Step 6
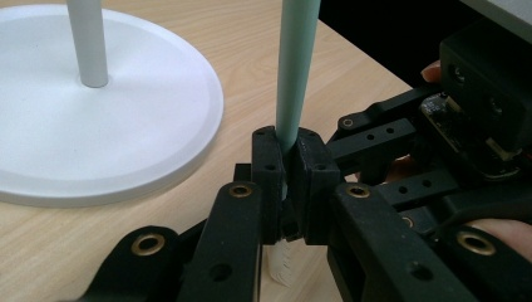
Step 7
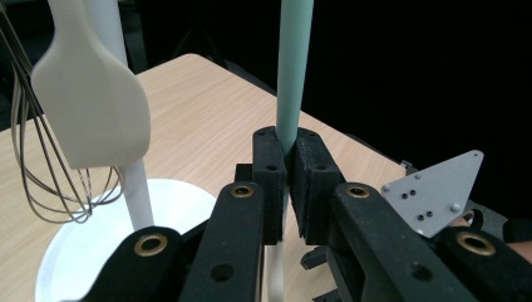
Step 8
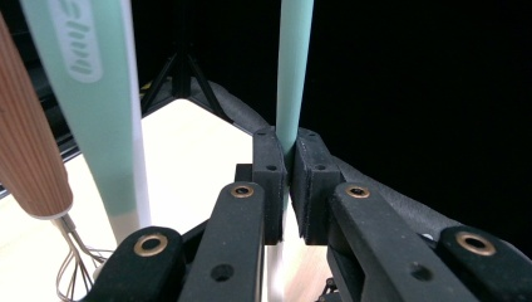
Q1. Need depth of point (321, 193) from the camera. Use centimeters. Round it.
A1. 8

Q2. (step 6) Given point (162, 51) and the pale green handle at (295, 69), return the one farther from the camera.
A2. point (162, 51)

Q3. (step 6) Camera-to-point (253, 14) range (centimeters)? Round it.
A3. 40

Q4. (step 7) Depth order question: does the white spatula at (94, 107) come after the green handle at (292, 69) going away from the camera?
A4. Yes.

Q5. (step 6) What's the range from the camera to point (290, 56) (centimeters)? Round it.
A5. 8

